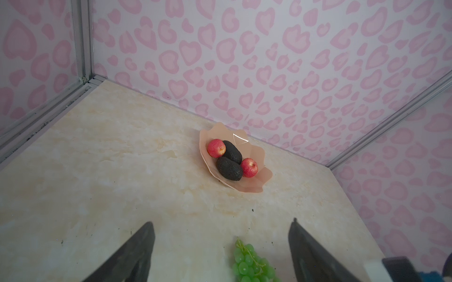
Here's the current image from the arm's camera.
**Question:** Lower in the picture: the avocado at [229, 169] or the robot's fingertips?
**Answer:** The robot's fingertips are lower in the picture.

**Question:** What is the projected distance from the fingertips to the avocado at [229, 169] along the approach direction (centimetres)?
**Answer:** In the pointing direction, the distance still to close between the jaws and the avocado at [229, 169] is 30cm.

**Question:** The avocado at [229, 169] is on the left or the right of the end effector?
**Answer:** The avocado at [229, 169] lies to the gripper's right.

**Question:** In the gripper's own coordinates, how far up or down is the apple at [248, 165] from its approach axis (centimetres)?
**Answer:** The TCP, moving up or down in gripper coordinates to center on the apple at [248, 165], needs to go 19cm down.

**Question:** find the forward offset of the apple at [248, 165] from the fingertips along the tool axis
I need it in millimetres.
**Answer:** The forward distance from the fingertips along the approach axis to the apple at [248, 165] is 332mm.

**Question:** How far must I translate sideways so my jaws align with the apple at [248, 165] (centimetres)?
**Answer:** The side-to-side move that centers the gripper on the apple at [248, 165] is 9cm right.

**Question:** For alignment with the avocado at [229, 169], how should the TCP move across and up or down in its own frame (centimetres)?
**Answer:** The alignment correction needed for the avocado at [229, 169] in the tool frame is 3cm right and 18cm down.

